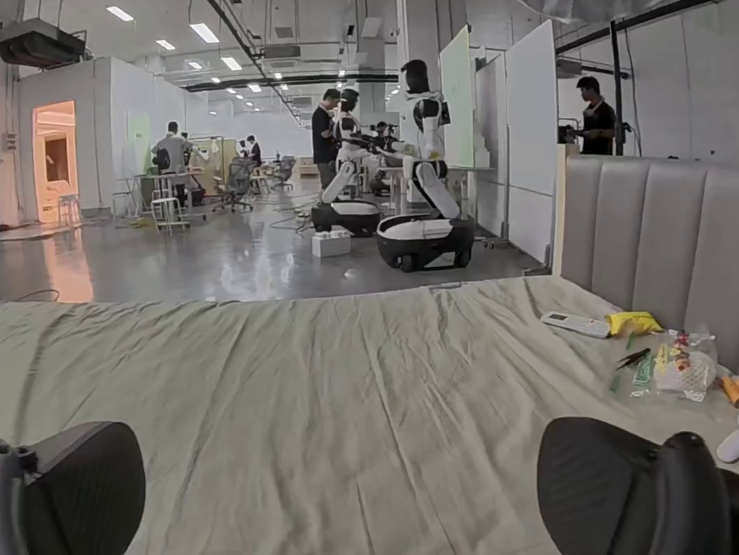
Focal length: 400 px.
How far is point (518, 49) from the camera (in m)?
2.776
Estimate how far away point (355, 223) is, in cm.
396.9
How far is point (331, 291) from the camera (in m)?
2.584
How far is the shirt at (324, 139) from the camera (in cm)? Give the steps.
Physical size ~ 64.7 cm
Opposite edges: (322, 107), (326, 162)
Size in the image = sqrt((326 - 322)**2 + (162 - 107)**2) = 55 px
Depth = focal length * physical size / size in the image = 400 * 64.7 / 55 = 470.5 cm
